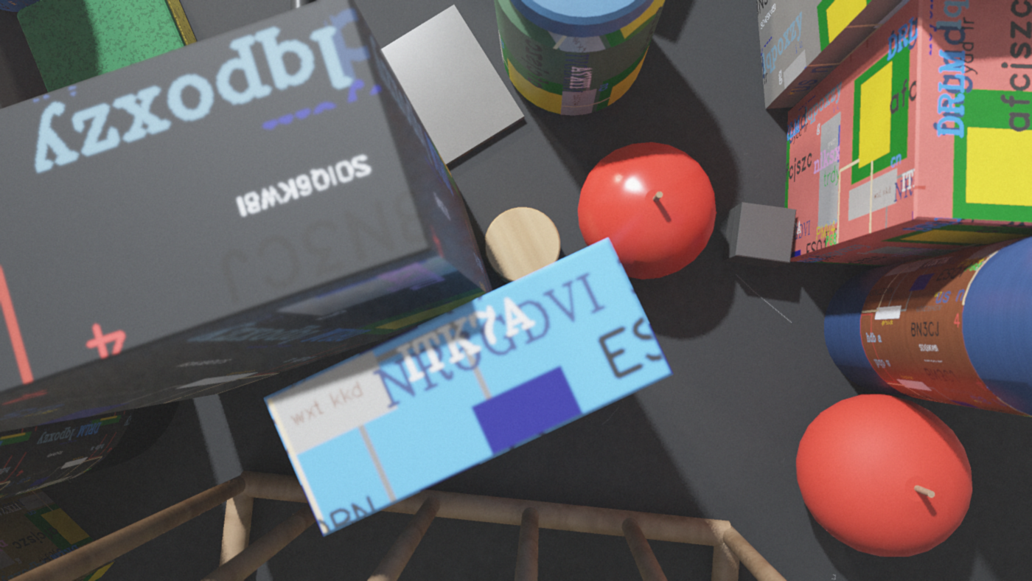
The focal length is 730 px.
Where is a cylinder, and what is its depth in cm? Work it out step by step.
Pixel: (521, 243)
Opposite edges: (487, 257), (554, 225)
Span in pixels = √((554 - 487)² + (257 - 225)²) = 74 px
Actual span ≈ 3.3 cm
Distance from the camera = focal length × actual span / span in pixels = 730 × 3.3 / 74 = 32.6 cm
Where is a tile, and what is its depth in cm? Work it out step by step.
Pixel: (452, 85)
Opposite edges: (416, 28), (485, 141)
Span in pixels = √((485 - 416)² + (141 - 28)²) = 132 px
Actual span ≈ 6.7 cm
Distance from the camera = focal length × actual span / span in pixels = 730 × 6.7 / 132 = 37.1 cm
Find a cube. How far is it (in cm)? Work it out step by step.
Pixel: (759, 235)
Opposite edges: (726, 231), (792, 239)
Span in pixels = √((792 - 726)² + (239 - 231)²) = 66 px
Actual span ≈ 3.0 cm
Distance from the camera = focal length × actual span / span in pixels = 730 × 3.0 / 66 = 33.2 cm
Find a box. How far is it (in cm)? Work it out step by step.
Pixel: (467, 386)
Opposite edges: (293, 467), (640, 306)
Span in pixels = √((640 - 293)² + (467 - 306)²) = 383 px
Actual span ≈ 8.8 cm
Distance from the camera = focal length × actual span / span in pixels = 730 × 8.8 / 383 = 16.8 cm
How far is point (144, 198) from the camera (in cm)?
15.2
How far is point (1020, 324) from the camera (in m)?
0.21
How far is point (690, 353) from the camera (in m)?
0.35
